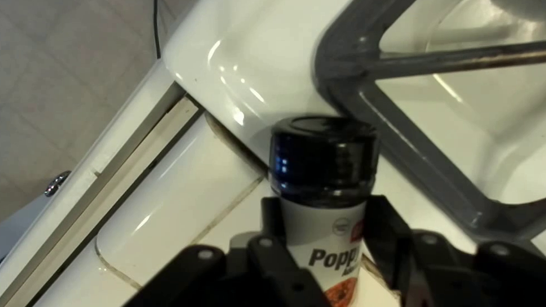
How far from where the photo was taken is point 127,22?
3.597 ft

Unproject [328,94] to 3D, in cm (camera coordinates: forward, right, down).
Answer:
(18.6, 2.5, -2.6)

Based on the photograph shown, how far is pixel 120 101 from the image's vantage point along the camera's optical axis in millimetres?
1170

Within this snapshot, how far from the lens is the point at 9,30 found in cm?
113.3

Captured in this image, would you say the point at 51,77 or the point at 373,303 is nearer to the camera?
the point at 373,303

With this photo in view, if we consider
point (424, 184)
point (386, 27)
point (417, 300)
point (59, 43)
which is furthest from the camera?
point (59, 43)

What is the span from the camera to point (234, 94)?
18.9 centimetres

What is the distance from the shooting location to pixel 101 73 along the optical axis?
1149mm

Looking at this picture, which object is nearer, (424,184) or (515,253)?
(515,253)

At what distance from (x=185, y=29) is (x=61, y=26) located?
3.687ft

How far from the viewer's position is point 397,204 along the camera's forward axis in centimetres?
20.1

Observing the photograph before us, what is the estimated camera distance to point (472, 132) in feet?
0.69

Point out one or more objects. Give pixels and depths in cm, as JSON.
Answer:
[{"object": "nearby grate", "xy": [419, 154], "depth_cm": 19.1}, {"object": "Poppy jar", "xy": [323, 215], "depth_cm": 15.5}]

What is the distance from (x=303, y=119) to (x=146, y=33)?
3.409 ft

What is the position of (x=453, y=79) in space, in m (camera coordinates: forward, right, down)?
(0.205, 0.087, -0.036)

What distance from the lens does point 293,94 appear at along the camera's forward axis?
188 millimetres

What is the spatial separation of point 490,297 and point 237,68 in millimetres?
131

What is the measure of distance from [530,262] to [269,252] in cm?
7.2
